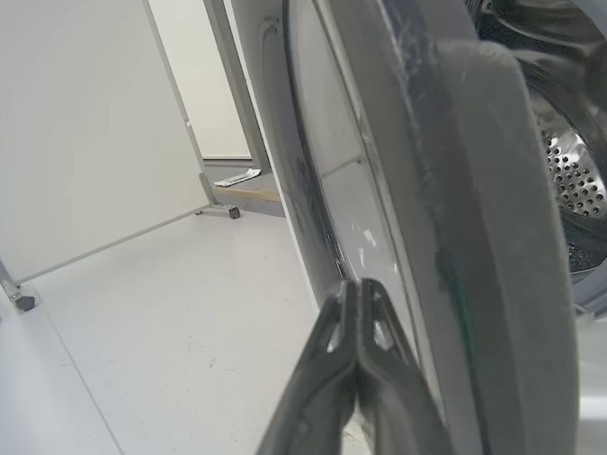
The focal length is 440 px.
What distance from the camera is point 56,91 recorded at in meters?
1.782

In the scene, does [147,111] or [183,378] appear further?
[147,111]

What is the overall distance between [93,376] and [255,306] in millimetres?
442

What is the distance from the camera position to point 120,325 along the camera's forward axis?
1.434 metres

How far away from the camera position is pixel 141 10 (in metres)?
1.899

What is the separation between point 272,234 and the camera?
185.9cm

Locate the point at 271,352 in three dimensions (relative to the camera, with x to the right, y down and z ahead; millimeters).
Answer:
(-78, 301, 1084)

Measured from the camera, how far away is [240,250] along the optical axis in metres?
1.769

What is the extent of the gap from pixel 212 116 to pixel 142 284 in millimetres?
830

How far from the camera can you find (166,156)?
2.088m

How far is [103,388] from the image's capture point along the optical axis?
113.7 centimetres

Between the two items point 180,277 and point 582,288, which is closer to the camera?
point 582,288

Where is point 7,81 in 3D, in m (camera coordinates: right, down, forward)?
(-1.050, -0.521, 1.687)

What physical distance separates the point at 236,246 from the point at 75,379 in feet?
2.478

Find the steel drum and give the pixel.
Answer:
(577, 167)

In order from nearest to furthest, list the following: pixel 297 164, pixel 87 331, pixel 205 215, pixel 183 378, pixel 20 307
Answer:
1. pixel 297 164
2. pixel 183 378
3. pixel 87 331
4. pixel 20 307
5. pixel 205 215

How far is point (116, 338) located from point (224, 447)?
0.663 metres

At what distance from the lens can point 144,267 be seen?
1.857 meters
